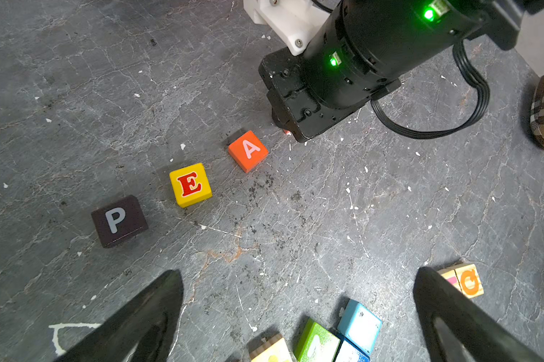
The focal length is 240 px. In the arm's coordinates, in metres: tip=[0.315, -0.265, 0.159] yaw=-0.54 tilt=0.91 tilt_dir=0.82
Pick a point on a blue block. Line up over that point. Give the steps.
Blue block: pixel (360, 325)
Where the gripper would land: (257, 272)
Offset right in the picture ≈ 0.092 m
Offset up in the picture ≈ -0.041 m
Picture right, in the arm's axes = (cos(yaw), sin(yaw)) = (cos(-0.54), sin(-0.54)) = (0.858, -0.514)
Picture up, in the arm's axes = (-sin(yaw), cos(yaw)) = (0.514, 0.858)
Move = offset right · picture right + offset up · picture up = 0.092 · (0.858, -0.514) + (-0.041) · (0.514, 0.858) = (0.058, -0.082) m
Goal = tip + move = (0.315, -0.265) + (0.058, -0.082) = (0.373, -0.347) m
Length of the move = √(0.058² + (-0.082)²) = 0.100 m
Already lined up (within 0.02 m)? 0.100 ≥ 0.02, so no
